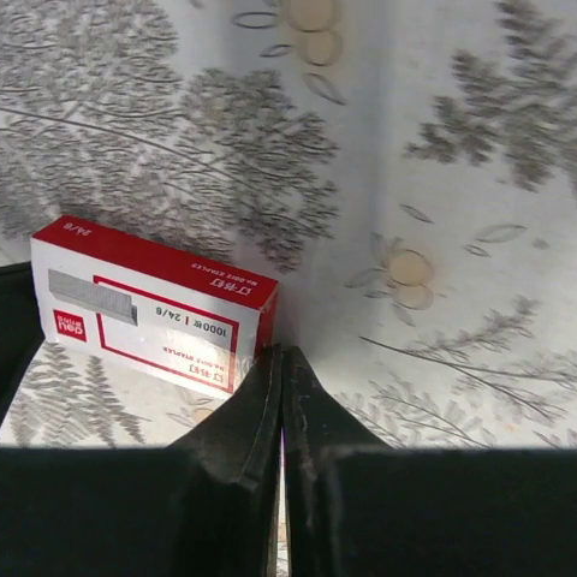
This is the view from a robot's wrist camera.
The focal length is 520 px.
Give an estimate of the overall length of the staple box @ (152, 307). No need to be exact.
about 0.07 m
